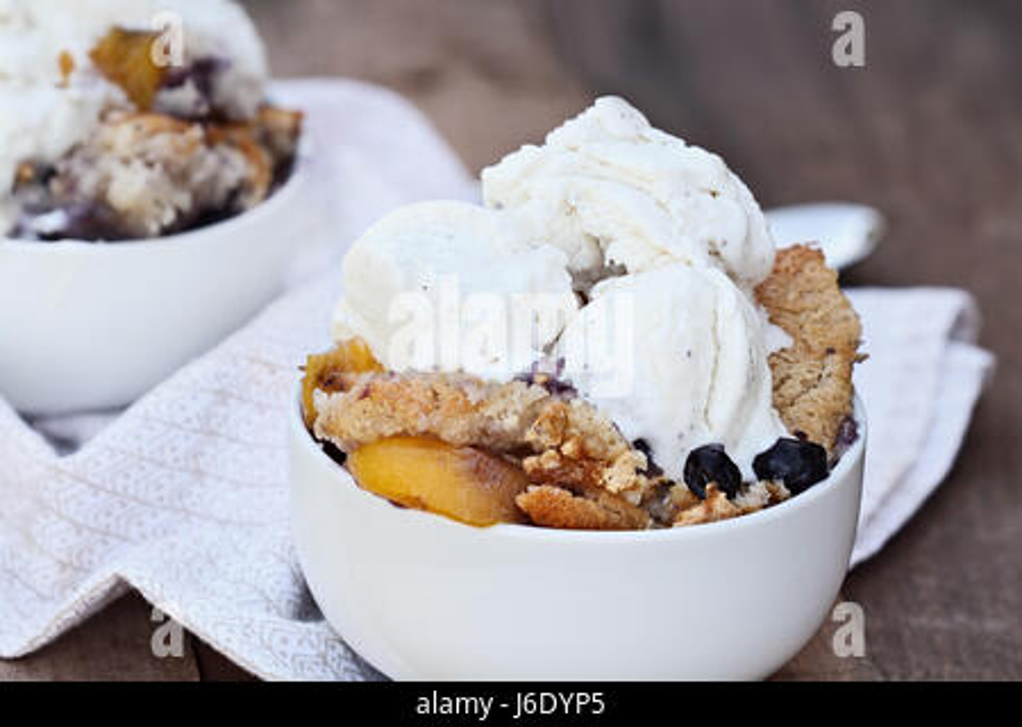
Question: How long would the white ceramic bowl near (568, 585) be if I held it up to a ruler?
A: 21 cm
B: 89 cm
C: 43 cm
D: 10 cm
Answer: D

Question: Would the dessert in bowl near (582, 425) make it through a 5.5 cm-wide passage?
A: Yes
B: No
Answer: B

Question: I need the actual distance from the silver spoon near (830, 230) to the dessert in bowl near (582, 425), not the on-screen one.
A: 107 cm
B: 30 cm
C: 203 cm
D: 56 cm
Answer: B

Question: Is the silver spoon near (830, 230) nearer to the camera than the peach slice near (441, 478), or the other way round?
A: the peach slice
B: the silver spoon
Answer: A

